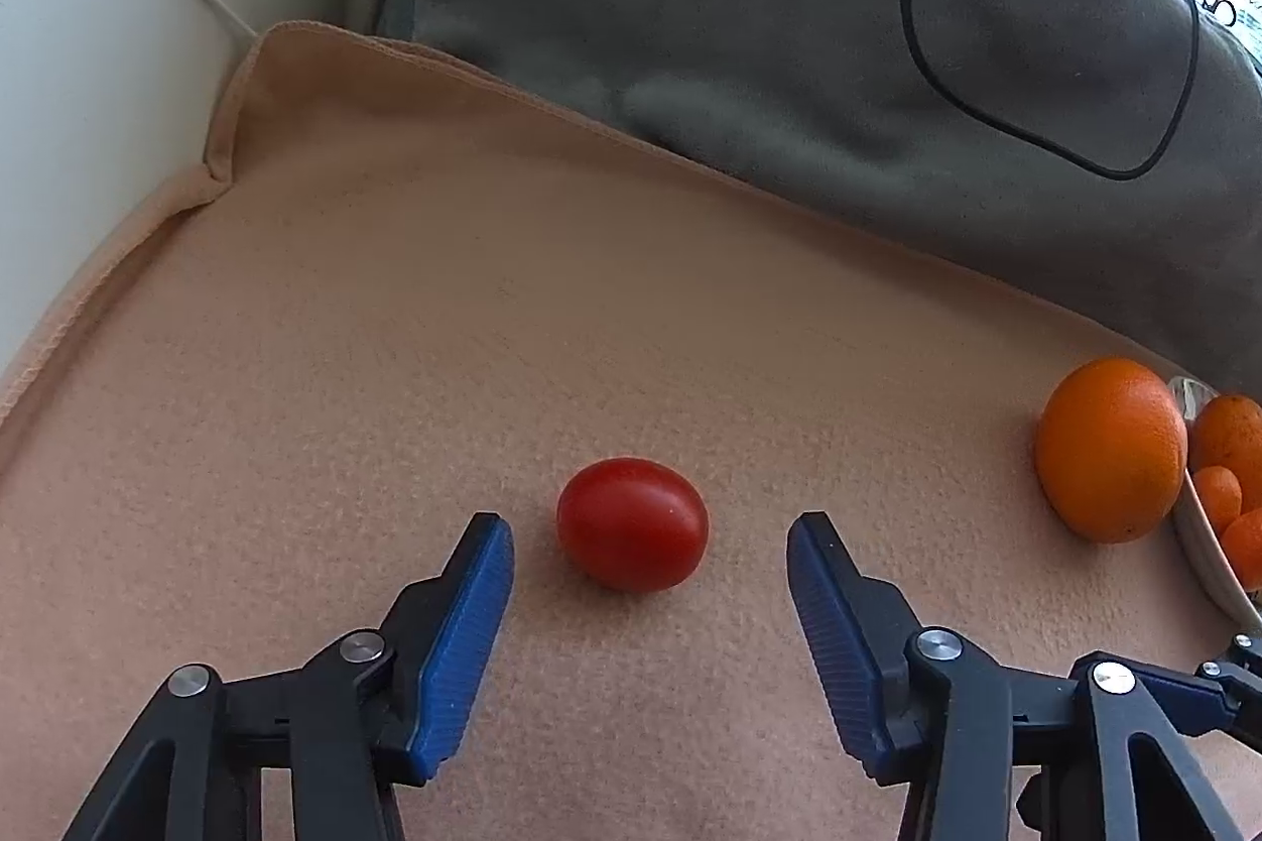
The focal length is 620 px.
Q: Calculate the distance from the red tomato at (x=632, y=521) to the beige cloth at (x=430, y=293). A rough figure will do. Tell me briefly.
A: About 10 centimetres apart.
Q: How wide should I open the fingers to get around the red tomato? A rough figure will do. Tell me briefly.
A: About 3 centimetres across.
Q: What's the z-distance of the beige cloth from the camera? A rough figure will do. Tell me briefly.
A: 17 centimetres or so.
